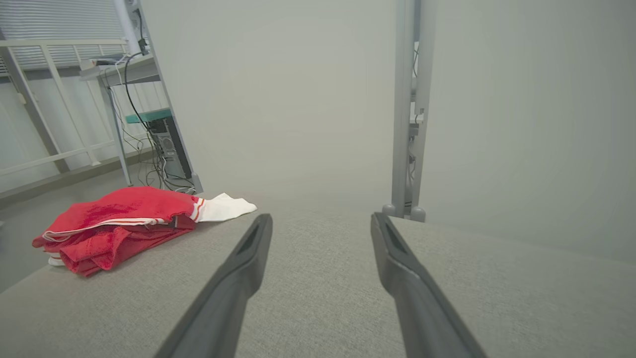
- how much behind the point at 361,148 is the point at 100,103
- about 114.3 cm
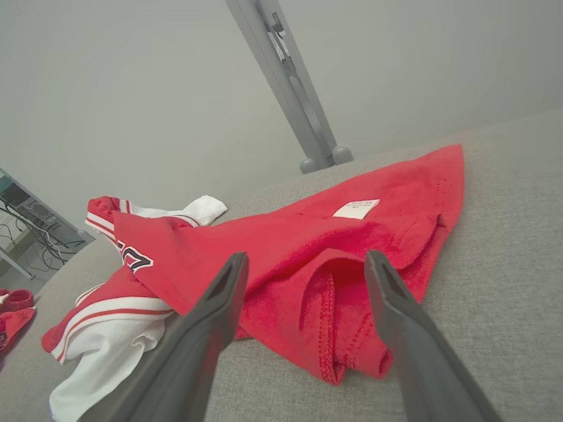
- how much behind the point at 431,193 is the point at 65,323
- about 5.8 cm
